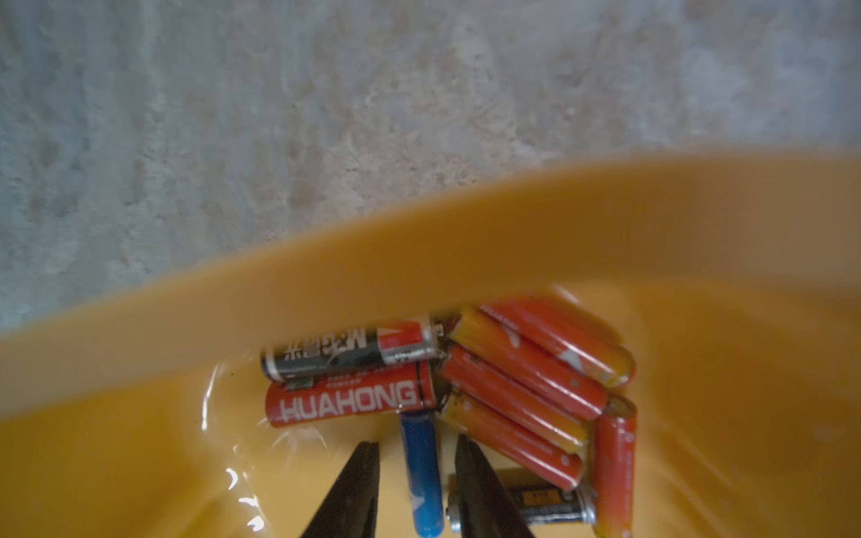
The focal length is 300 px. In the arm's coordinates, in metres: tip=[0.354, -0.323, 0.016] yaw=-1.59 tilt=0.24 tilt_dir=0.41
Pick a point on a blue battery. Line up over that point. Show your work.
Blue battery: at (417, 421)
Where the gripper would land: (421, 449)
Offset right in the picture ~ 0.000 m
Offset up in the picture ~ 0.018 m
Picture right, in the arm's axes = (cos(yaw), sin(yaw)) = (cos(-1.59), sin(-1.59)) = (-0.019, -1.000)
Picture up, in the arm's axes = (-sin(yaw), cos(yaw)) = (1.000, -0.019)
Move = offset right * picture right + offset up * picture up = 0.000 * (-0.019, -1.000) + 0.018 * (1.000, -0.019) = (0.018, 0.000) m
Target = tip + move = (0.354, -0.323) + (0.018, 0.000) = (0.372, -0.323) m
Distance to move = sqrt(0.018**2 + 0.000**2) = 0.018 m
Lined up already (within 0.02 m)? 0.018 < 0.02, so yes
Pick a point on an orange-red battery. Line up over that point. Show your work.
Orange-red battery: at (491, 340)
Where the gripper would land: (421, 449)
Offset right in the picture ~ 0.018 m
Offset up in the picture ~ 0.040 m
Picture right, in the arm's axes = (cos(yaw), sin(yaw)) = (cos(-1.59), sin(-1.59)) = (-0.019, -1.000)
Picture up, in the arm's axes = (-sin(yaw), cos(yaw)) = (1.000, -0.019)
Move = offset right * picture right + offset up * picture up = 0.018 * (-0.019, -1.000) + 0.040 * (1.000, -0.019) = (0.040, -0.019) m
Target = tip + move = (0.354, -0.323) + (0.040, -0.019) = (0.394, -0.342) m
Distance to move = sqrt(0.040**2 + (-0.019)**2) = 0.044 m
Lined up already (within 0.02 m)? 0.044 >= 0.02, so no
